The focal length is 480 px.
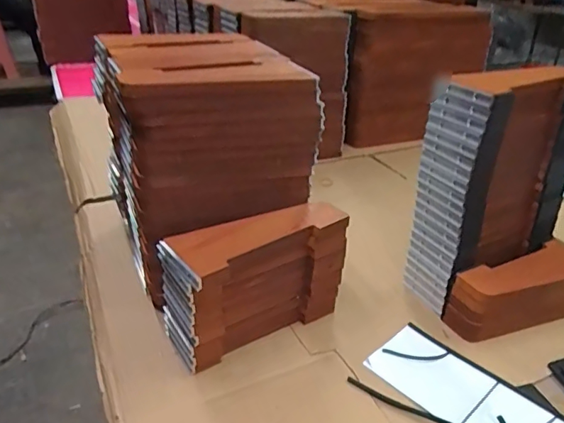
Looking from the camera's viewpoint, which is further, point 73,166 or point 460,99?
point 73,166

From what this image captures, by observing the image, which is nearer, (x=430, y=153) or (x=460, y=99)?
(x=460, y=99)

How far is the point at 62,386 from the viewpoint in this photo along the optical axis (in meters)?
1.433

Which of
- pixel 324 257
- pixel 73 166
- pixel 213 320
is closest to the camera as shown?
pixel 213 320

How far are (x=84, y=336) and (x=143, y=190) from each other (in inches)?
45.00

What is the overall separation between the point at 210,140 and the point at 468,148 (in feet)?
0.966

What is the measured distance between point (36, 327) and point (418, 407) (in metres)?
1.413

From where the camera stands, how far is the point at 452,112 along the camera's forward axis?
21.87 inches

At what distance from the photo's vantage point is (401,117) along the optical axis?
3.901 ft

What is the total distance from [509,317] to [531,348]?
45 millimetres

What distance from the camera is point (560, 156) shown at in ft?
2.077

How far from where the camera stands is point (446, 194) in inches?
23.48

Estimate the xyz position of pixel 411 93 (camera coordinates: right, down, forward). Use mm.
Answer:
(317, -288, 1166)

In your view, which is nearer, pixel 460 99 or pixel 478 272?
pixel 460 99

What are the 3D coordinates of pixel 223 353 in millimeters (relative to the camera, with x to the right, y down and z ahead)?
(-68, 165, 570)

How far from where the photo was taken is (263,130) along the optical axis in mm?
551

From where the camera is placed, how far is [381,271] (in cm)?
75.8

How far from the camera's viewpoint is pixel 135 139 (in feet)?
1.736

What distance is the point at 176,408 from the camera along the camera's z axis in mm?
516

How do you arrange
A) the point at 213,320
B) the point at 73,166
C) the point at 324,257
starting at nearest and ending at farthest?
the point at 213,320 → the point at 324,257 → the point at 73,166

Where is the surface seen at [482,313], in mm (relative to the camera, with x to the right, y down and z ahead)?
(249, 127, 591)

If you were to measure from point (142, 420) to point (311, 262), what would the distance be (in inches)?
9.74

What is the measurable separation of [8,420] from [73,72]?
112.3 centimetres
